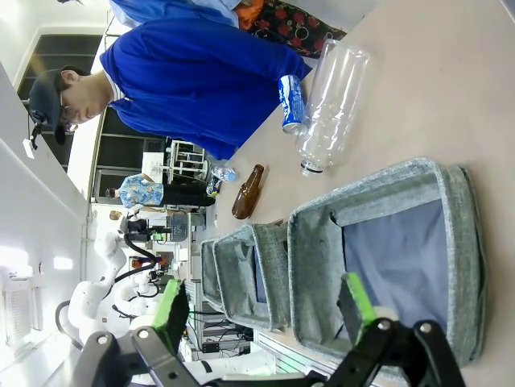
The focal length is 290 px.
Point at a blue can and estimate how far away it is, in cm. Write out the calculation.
Position in the image: (290, 90)
Edges: (282, 105), (303, 103)
Apparent span = sqrt((303 - 282)^2 + (105 - 103)^2) = 21 px
Actual span: about 4.5 cm
Distance = focal length * actual span / apparent span = 290 * 4.5 / 21 = 62.1 cm
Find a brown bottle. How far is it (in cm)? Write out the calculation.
Position in the image: (247, 197)
Edges: (240, 188), (258, 195)
Apparent span = sqrt((258 - 240)^2 + (195 - 188)^2) = 19 px
Actual span: about 5.5 cm
Distance = focal length * actual span / apparent span = 290 * 5.5 / 19 = 83.9 cm
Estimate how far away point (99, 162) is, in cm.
504.2
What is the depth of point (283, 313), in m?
0.526
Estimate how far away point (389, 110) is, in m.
0.381
